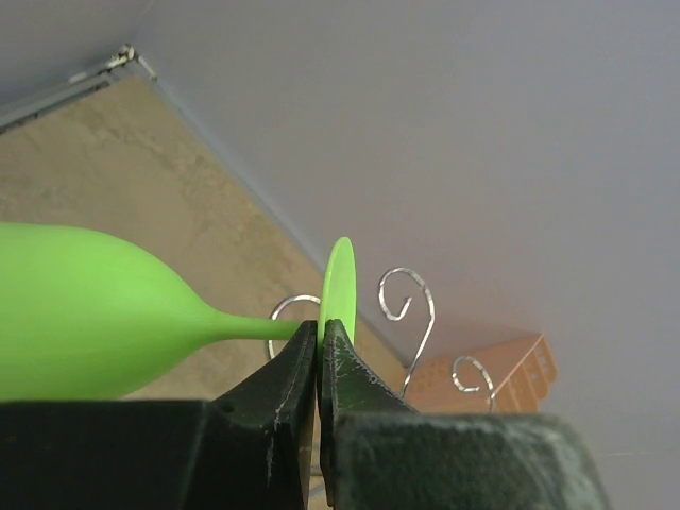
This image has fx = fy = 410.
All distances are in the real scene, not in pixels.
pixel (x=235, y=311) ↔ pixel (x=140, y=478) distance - 584 millimeters
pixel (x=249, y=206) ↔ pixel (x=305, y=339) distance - 596 millimeters
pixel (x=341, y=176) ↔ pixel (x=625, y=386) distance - 652 millimeters
